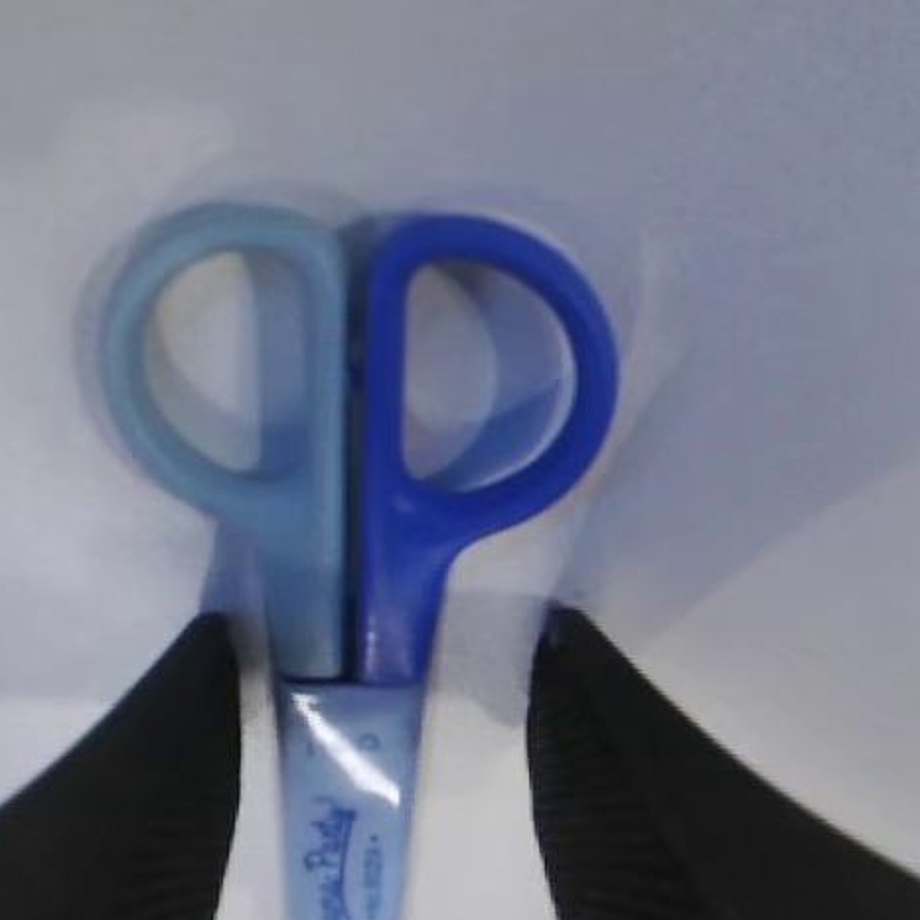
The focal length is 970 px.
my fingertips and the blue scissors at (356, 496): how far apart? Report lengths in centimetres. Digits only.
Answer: 2.5
